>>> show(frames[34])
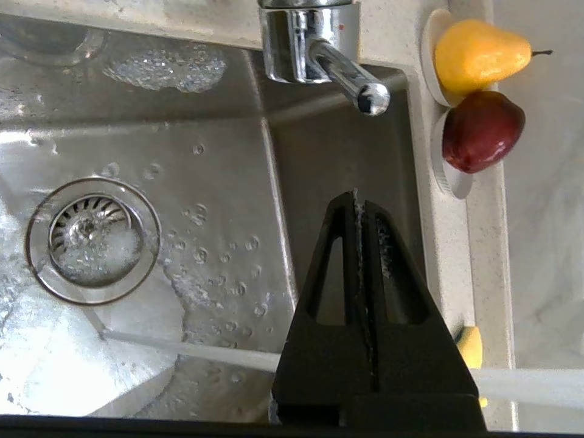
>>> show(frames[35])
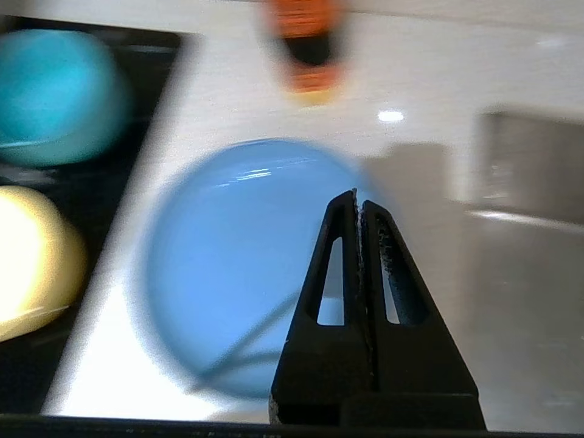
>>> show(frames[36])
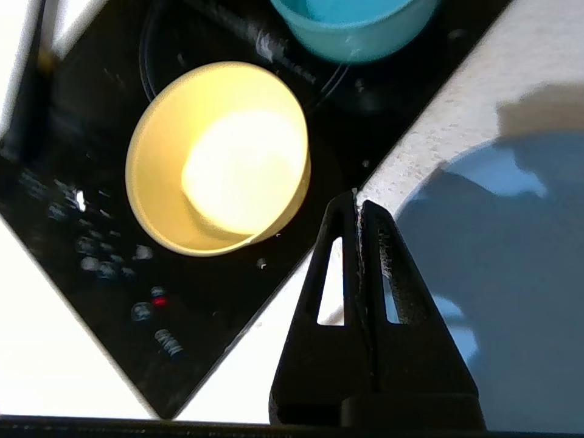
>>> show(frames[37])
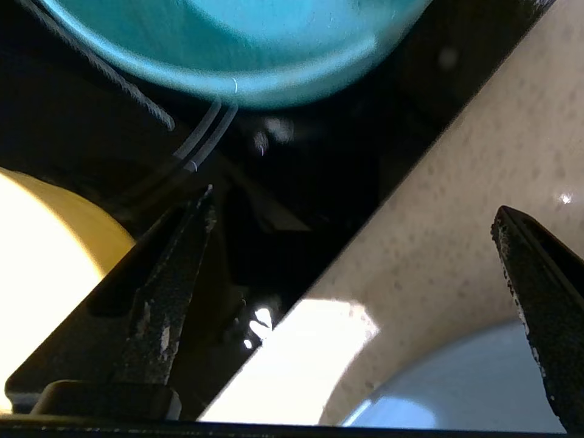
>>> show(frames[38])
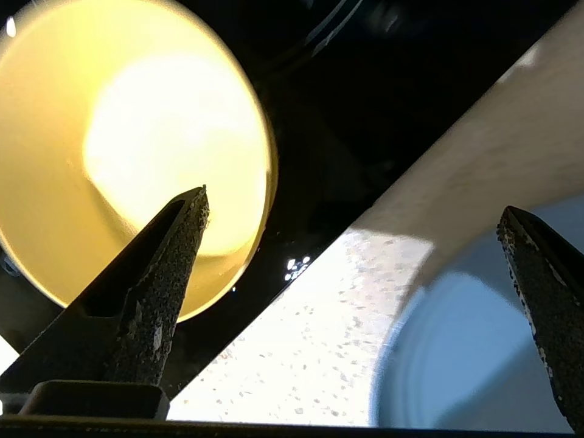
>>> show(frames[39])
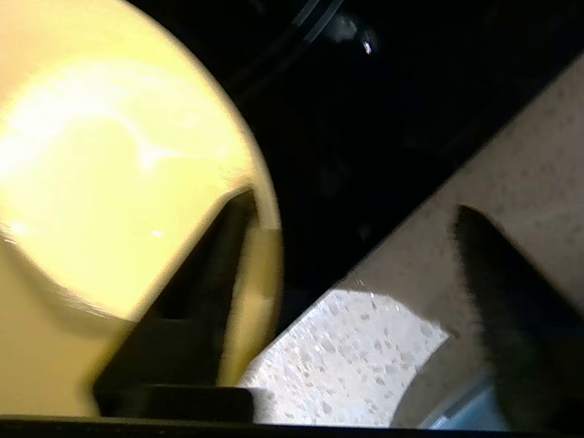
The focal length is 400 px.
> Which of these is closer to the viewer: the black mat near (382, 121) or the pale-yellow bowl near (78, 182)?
the black mat
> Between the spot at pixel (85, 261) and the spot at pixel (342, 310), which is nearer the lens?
the spot at pixel (342, 310)
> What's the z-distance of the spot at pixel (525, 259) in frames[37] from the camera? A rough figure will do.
about 94mm
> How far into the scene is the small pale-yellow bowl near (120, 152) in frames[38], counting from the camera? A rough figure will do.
about 193mm
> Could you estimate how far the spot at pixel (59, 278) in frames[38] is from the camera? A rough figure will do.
about 178mm
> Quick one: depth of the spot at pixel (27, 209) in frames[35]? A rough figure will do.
about 338mm
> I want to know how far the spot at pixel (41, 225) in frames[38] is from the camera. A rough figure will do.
about 181mm
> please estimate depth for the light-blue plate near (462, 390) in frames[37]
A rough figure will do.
about 135mm
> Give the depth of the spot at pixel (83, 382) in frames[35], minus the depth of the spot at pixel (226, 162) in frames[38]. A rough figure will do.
130mm
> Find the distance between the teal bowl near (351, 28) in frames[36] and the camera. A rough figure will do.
about 224mm
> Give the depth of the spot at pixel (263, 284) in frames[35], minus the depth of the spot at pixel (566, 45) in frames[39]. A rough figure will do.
204mm
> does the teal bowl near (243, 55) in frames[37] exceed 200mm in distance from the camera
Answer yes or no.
no
